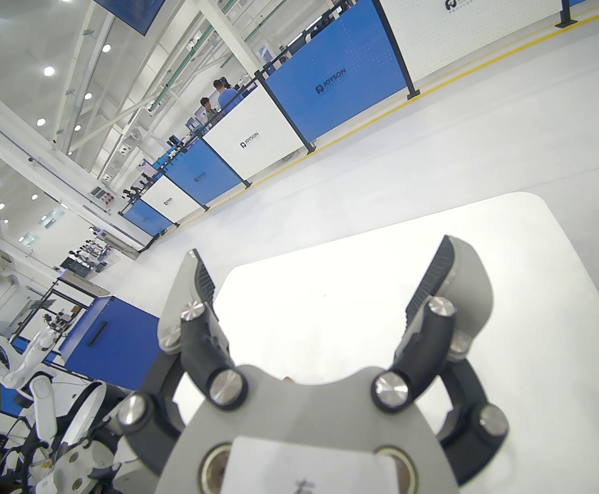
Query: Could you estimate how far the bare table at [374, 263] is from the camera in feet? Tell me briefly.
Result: 1.8 feet from the camera.
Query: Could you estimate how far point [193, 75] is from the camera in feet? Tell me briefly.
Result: 13.6 feet from the camera.
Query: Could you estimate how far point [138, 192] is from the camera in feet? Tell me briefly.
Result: 16.3 feet from the camera.
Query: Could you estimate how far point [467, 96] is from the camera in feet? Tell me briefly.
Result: 6.5 feet from the camera.
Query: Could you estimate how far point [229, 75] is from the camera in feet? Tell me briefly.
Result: 13.7 feet from the camera.
